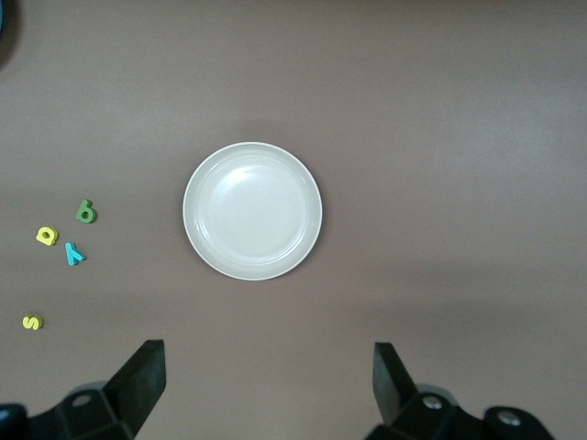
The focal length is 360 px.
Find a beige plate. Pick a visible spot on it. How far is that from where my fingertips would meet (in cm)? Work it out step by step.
Where the fingertips would meet: pixel (272, 350), depth ≈ 16.4 cm
Beige plate: pixel (253, 212), depth ≈ 52.7 cm
Ahead = object depth - fingertip depth = 52.7 - 16.4 = 36.3 cm
Right of the fingertips ≈ -5.2 cm
Down from the fingertips ≈ -7.3 cm
Straight-line distance = √(ahead² + right² + down²) = √(36.3² + (-5.2)² + (-7.3)²) = 37.4 cm
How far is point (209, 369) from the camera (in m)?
0.561
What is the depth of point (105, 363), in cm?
56.3
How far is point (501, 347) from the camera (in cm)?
54.6
